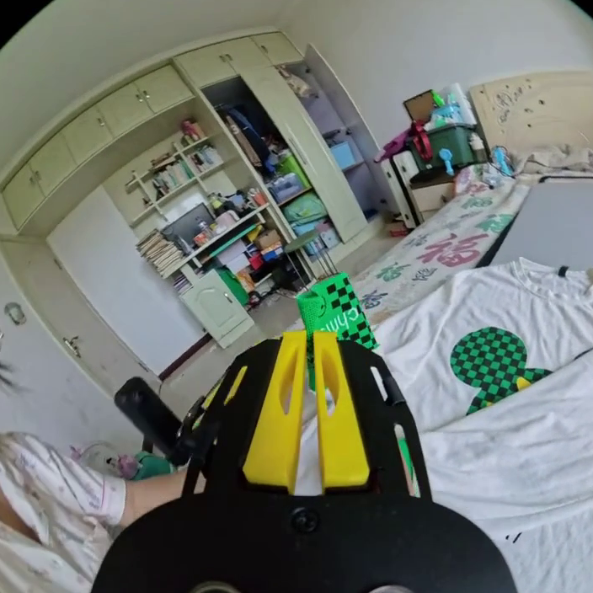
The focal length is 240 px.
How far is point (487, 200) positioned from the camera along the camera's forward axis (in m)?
1.56

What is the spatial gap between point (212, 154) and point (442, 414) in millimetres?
5810

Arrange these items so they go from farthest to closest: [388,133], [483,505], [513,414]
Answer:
[388,133], [513,414], [483,505]

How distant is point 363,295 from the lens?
1.28 metres

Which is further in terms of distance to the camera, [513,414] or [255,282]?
[255,282]

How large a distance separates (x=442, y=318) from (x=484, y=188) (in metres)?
2.13

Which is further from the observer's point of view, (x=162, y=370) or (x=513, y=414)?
(x=162, y=370)

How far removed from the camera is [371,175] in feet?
16.90

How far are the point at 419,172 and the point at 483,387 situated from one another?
13.005ft

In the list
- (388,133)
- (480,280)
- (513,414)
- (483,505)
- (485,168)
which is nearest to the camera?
(483,505)

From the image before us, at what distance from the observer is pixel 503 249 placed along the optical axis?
34.59 inches

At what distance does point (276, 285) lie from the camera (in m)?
5.32

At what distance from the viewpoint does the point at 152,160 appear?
167.04 inches

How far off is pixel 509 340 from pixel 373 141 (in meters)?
5.30

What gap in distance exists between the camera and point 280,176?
15.156 feet

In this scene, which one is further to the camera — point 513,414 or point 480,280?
point 480,280

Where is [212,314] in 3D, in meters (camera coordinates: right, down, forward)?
(-1.570, 0.304, 4.319)

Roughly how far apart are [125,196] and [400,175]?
5.36m

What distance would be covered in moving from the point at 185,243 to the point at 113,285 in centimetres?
201.6

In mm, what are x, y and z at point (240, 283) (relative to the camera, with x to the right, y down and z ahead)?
(-1154, -287, 4891)

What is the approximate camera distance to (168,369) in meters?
5.09

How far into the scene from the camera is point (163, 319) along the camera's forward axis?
4940mm

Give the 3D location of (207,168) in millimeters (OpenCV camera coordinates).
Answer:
(-1898, -2813, 4662)
